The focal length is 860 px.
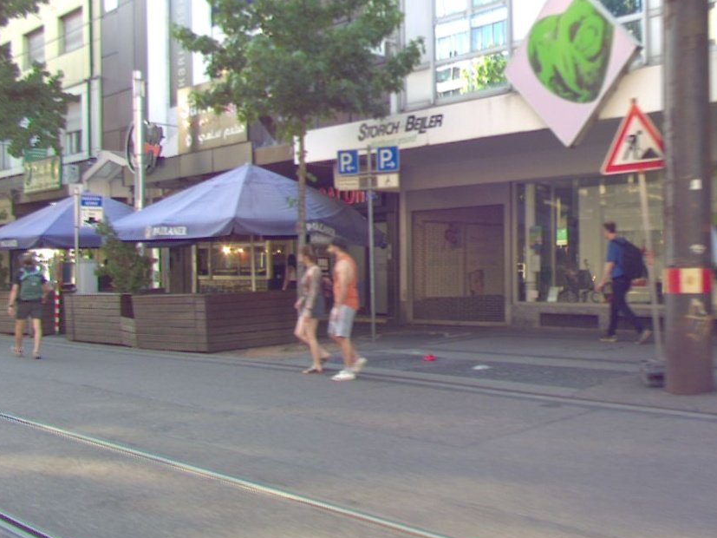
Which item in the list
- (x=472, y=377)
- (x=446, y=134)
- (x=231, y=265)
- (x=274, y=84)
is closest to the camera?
(x=472, y=377)

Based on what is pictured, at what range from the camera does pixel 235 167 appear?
1965 cm

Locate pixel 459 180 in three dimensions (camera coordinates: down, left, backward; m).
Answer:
(-1.79, -2.13, -17.95)

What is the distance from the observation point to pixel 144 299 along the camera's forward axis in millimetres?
16955

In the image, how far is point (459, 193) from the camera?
1794 centimetres

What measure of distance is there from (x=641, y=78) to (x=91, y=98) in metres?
24.1

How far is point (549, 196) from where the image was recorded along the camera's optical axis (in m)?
19.8

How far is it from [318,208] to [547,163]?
15.1 feet

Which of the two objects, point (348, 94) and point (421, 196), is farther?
point (421, 196)

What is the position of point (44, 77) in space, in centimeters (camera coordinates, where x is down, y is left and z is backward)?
(-585, 960, -2951)

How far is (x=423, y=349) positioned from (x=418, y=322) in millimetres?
4657

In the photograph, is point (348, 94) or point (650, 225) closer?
point (348, 94)

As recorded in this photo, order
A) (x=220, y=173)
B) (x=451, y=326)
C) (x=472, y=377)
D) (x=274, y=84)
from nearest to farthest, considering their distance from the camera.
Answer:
(x=472, y=377)
(x=274, y=84)
(x=451, y=326)
(x=220, y=173)

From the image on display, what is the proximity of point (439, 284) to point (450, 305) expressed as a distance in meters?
1.76

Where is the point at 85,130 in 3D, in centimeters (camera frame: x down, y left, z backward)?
(-464, 916, -3209)

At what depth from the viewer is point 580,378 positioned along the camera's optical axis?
10316mm

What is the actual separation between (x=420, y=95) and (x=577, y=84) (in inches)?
282

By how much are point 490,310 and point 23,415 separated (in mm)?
9510

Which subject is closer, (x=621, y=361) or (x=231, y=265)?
(x=621, y=361)

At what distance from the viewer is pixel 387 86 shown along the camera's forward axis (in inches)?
605

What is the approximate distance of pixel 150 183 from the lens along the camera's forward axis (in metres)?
22.6

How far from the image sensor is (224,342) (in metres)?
15.5

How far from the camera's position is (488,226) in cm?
2094
